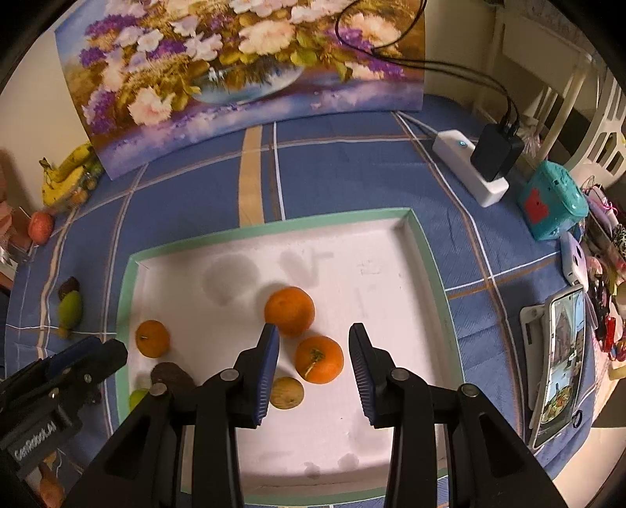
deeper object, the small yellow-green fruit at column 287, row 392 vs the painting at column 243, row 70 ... painting
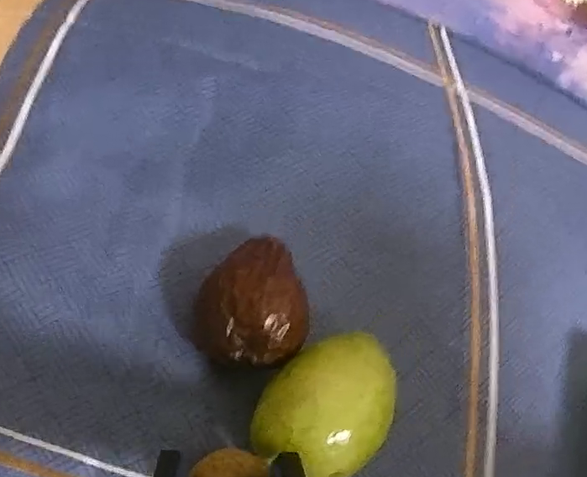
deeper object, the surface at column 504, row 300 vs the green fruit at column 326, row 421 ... surface at column 504, row 300
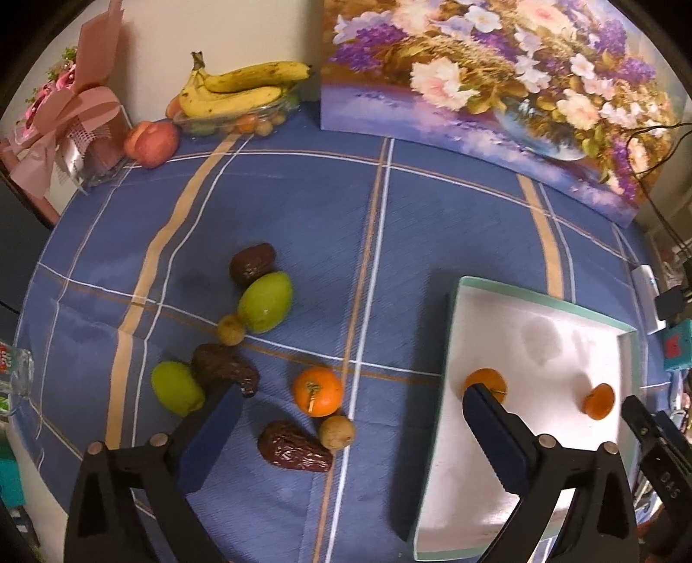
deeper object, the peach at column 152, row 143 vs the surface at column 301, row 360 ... peach at column 152, row 143
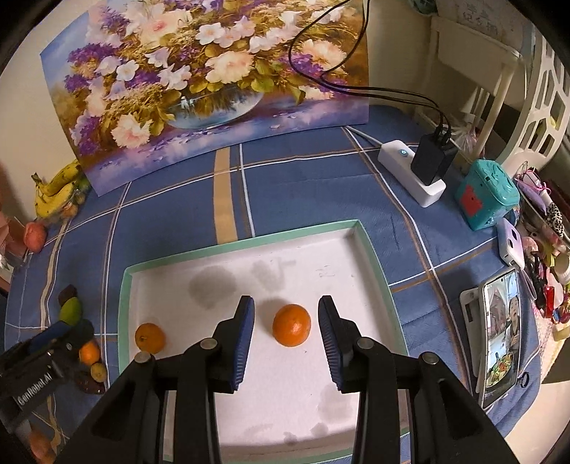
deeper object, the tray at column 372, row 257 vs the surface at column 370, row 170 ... surface at column 370, row 170
